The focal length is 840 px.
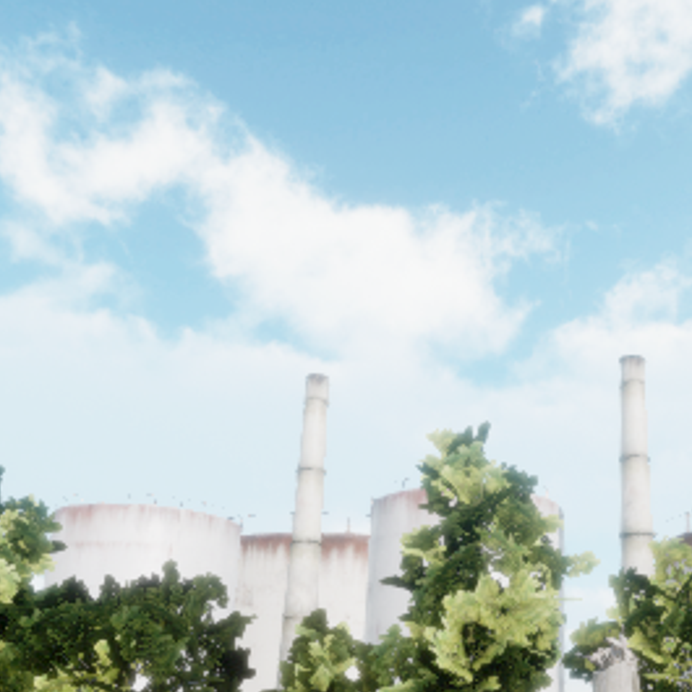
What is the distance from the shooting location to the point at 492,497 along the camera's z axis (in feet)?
66.7

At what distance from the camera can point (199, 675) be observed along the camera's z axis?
23.8 metres

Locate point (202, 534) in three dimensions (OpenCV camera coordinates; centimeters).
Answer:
(-980, 1399, 6127)

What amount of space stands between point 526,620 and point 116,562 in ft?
152

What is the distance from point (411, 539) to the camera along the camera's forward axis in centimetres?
2051

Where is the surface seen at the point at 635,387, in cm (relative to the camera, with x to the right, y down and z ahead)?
(1792, 274, 4928)

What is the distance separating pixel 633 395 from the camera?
49111mm

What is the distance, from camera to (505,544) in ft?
70.3

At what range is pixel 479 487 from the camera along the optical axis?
21506 mm

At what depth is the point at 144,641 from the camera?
24.0m

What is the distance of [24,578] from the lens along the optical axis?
94.9 ft

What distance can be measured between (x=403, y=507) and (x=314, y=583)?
24.1 feet

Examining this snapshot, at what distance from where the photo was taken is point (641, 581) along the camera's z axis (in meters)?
19.2

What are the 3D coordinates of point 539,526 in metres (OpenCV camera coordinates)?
(4.89, 4.61, 20.08)
